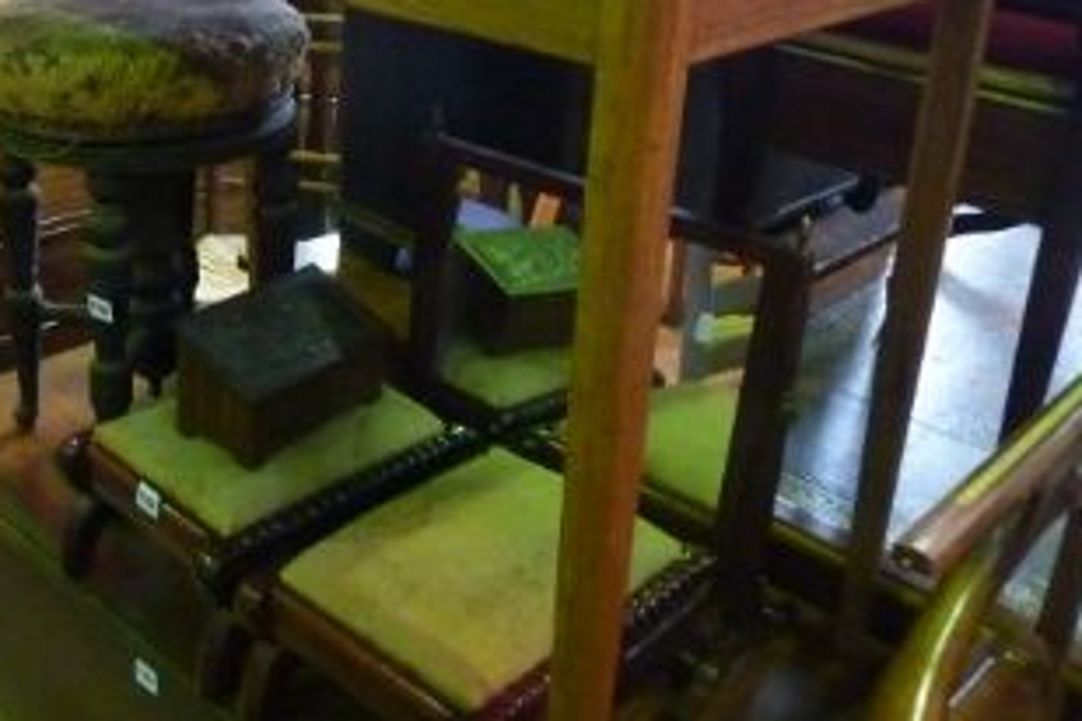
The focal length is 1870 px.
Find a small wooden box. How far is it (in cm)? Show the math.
Pixel: (274, 365)
Edges: (180, 407), (372, 323)
Span in pixels = sqrt((372 - 180)^2 + (407 - 323)^2) = 210 px
True span: about 21.3 cm
Distance = focal length * true span / span in pixels = 1870 * 21.3 / 210 = 189.7 cm
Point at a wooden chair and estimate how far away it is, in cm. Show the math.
Pixel: (509, 530)
Edges: (250, 719), (803, 257)
Span in pixels = sqrt((803 - 250)^2 + (719 - 257)^2) = 721 px
True span: about 66.0 cm
Distance = focal length * true span / span in pixels = 1870 * 66.0 / 721 = 171.2 cm
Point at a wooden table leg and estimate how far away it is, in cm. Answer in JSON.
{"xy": [614, 344], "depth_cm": 135.2}
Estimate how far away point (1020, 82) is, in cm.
206.3
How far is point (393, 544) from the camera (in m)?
1.720
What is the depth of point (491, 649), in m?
1.588
